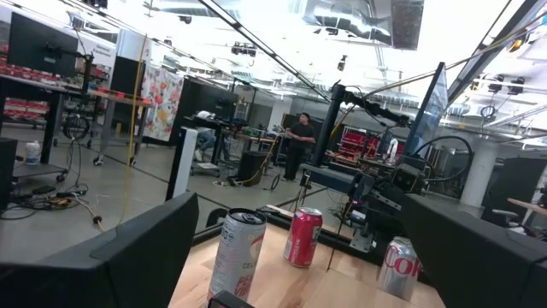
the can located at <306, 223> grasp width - 2.5 in
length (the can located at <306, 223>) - 5.1 in
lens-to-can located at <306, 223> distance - 23.2 in
